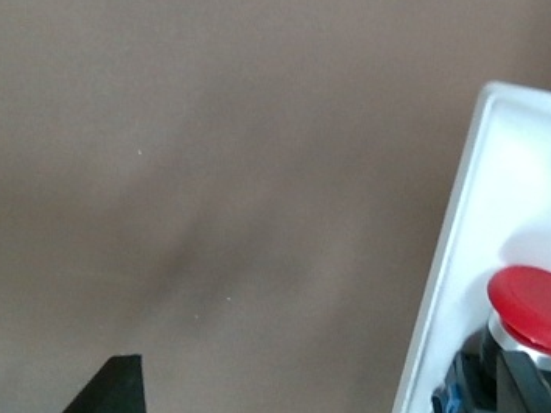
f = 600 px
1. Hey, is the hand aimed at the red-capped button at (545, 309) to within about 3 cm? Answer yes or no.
No.
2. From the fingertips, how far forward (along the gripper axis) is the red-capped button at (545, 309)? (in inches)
0.7 in.
